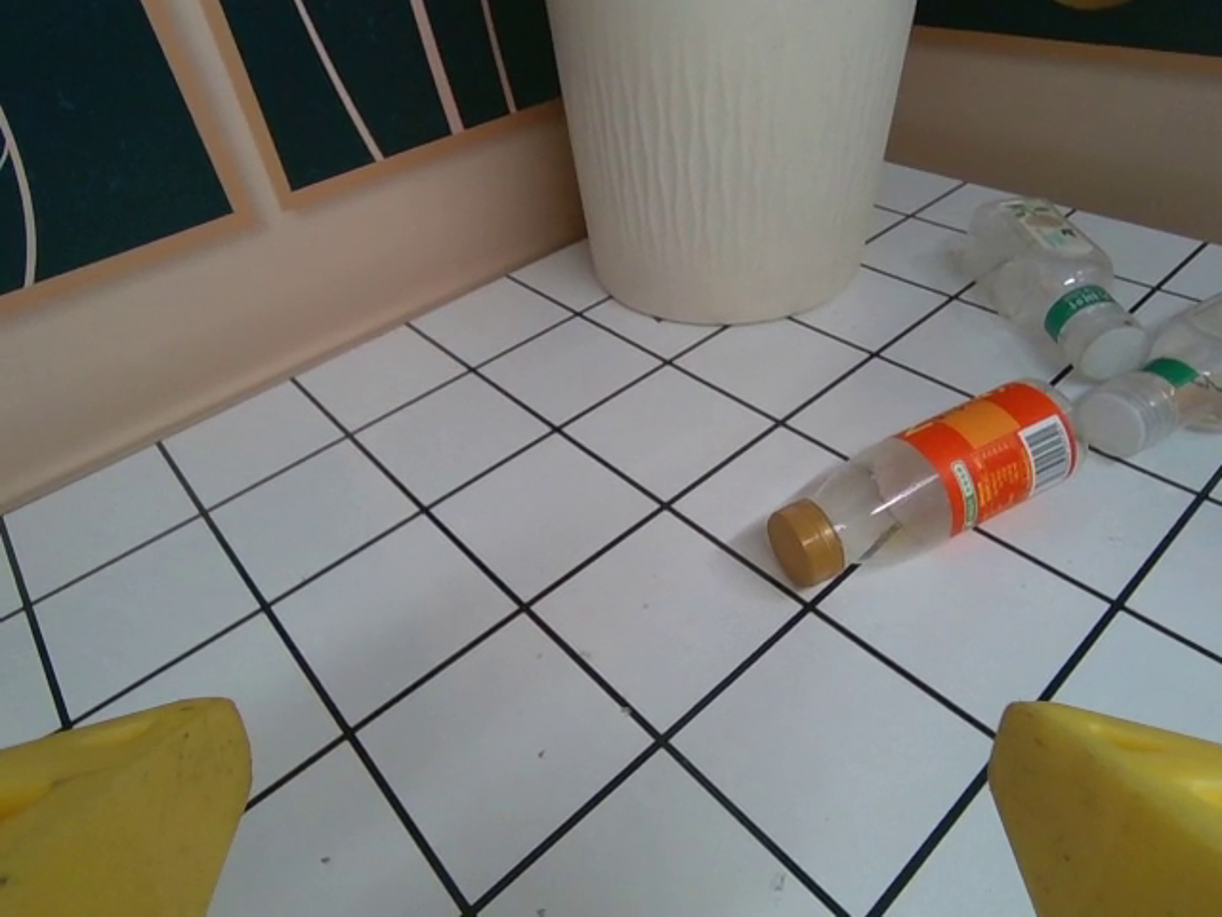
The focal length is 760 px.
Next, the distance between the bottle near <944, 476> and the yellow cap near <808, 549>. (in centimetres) About 7.2 centimetres
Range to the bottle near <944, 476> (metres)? About 0.350 metres
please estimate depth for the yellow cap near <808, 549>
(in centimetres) About 34.8 centimetres
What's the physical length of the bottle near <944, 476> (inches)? About 6.2 inches
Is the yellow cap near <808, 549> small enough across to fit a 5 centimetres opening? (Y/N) Y
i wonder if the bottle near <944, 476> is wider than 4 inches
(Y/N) N
